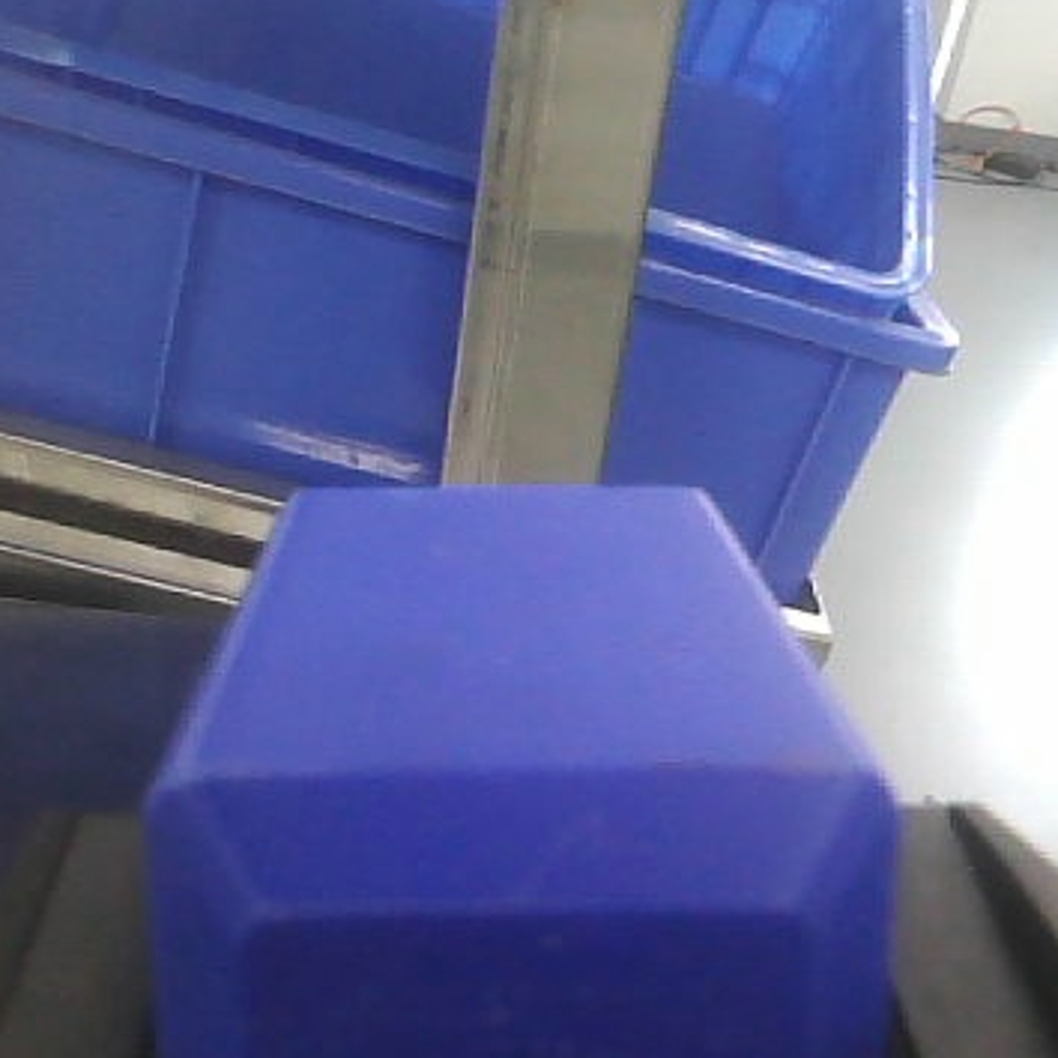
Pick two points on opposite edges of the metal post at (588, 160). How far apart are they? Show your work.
Physical size ~ 6.2 cm
Opposite edges: (484, 146), (653, 170)
Size in pixels = sqrt((653 - 484)**2 + (170 - 146)**2) = 171 px
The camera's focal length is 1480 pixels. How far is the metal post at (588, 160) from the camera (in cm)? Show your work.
Distance = focal length * physical size / size in pixels = 1480 * 6.2 / 171 = 53.7 cm
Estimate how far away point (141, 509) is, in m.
0.66
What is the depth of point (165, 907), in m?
0.08
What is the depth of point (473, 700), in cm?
8.3
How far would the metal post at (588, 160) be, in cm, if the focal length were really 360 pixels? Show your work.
Distance = focal length * physical size / size in pixels = 360 * 6.2 / 171 = 13.1 cm
